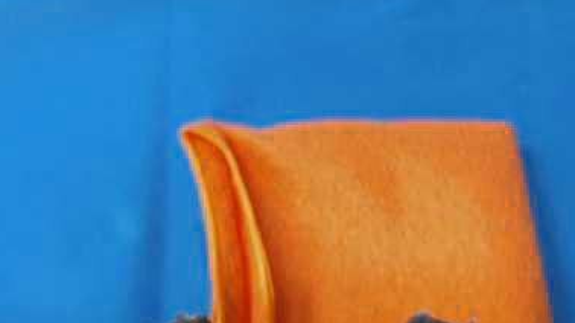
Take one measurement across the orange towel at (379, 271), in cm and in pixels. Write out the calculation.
Physical span: about 12.9 cm
Opposite edges: (213, 287), (539, 257)
Span in the image = sqrt((539 - 213)^2 + (287 - 257)^2) = 327 px
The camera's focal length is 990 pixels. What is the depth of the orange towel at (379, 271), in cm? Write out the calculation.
Distance from the camera = focal length * physical span / span in the image = 990 * 12.9 / 327 = 39.1 cm
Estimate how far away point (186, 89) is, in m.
0.488
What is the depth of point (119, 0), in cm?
53.4
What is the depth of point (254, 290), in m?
0.373
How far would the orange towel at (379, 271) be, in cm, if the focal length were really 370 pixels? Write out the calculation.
Distance from the camera = focal length * physical span / span in the image = 370 * 12.9 / 327 = 14.6 cm
